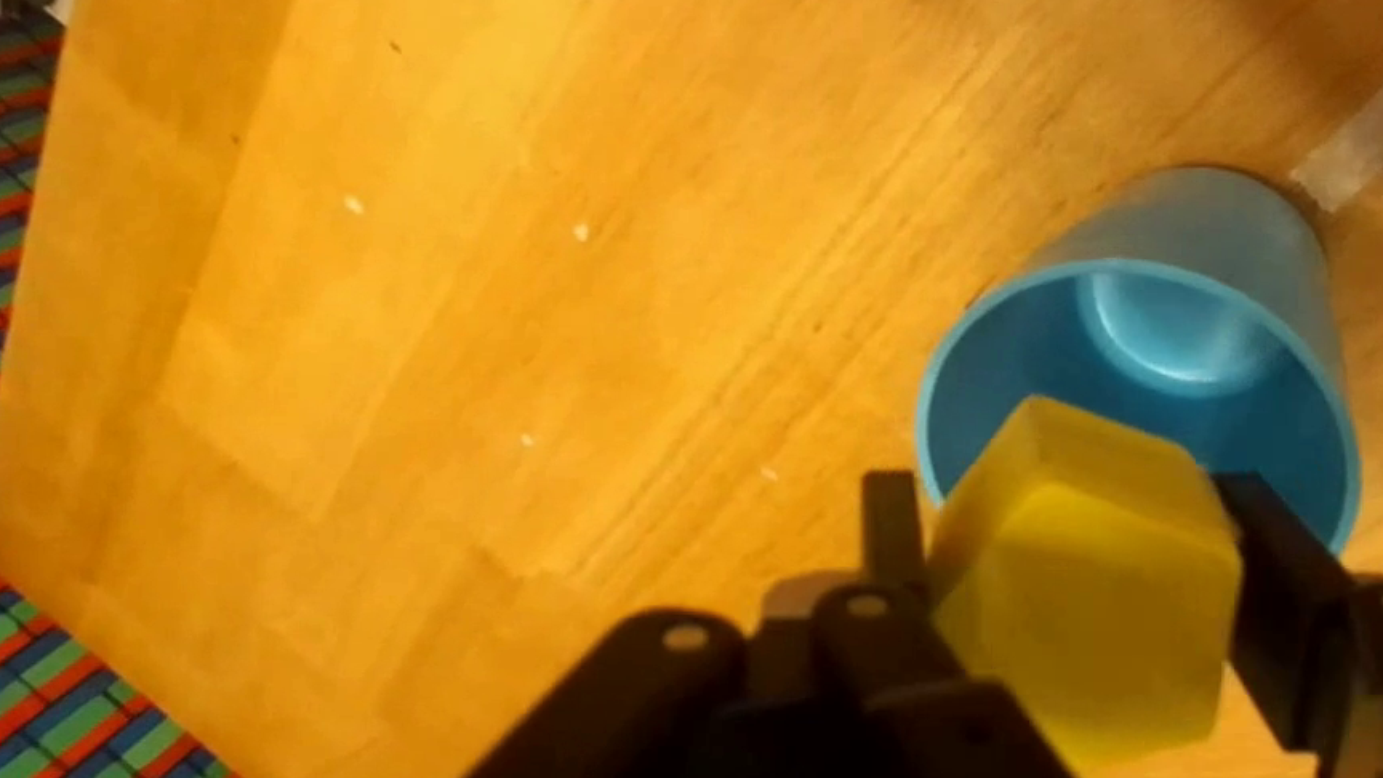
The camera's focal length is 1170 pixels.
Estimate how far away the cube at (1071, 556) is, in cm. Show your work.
Actual size ≈ 4.4 cm
Opposite edges: (973, 464), (1218, 693)
Size in pixels = √((1218 - 973)² + (693 - 464)²) = 335 px
Depth = focal length × actual size / size in pixels = 1170 × 4.4 / 335 = 15.4 cm
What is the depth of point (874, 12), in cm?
27.3
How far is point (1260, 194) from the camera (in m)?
0.25
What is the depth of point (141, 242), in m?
0.42
